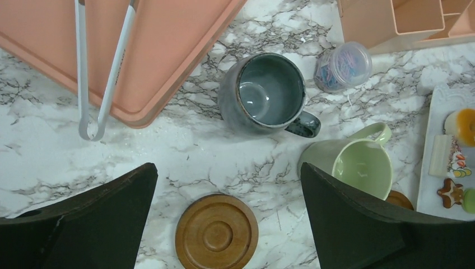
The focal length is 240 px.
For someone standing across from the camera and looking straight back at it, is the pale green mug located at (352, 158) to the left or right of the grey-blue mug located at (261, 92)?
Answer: left
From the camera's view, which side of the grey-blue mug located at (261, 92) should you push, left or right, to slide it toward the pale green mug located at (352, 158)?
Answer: left
